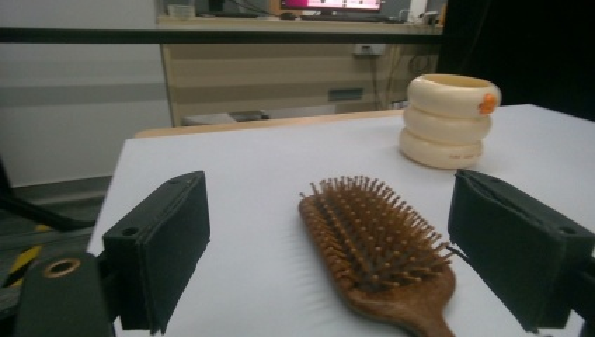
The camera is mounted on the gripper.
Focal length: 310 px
**If I'm looking through this camera, how far away is the cup? A rough figure will do.**
~14 inches.

**I'm about to grab the cup. How wide is it? A rough figure will do.**
~4 inches.

**Estimate the distance between the camera and the hairbrush. A rough figure will do.**
~8 inches.

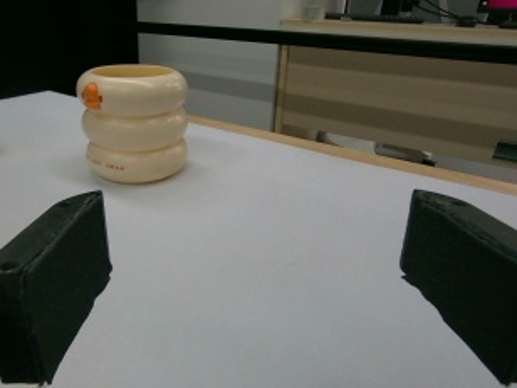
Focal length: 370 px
**If I'm looking through this camera, how far away is the cup? A rough figure will do.**
~13 inches.

